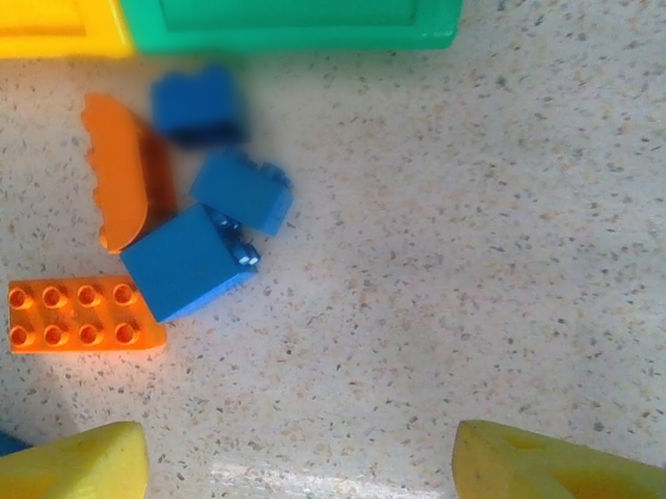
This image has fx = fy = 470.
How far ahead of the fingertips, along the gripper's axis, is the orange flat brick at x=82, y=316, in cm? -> 9.8
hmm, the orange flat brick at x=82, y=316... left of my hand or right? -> left
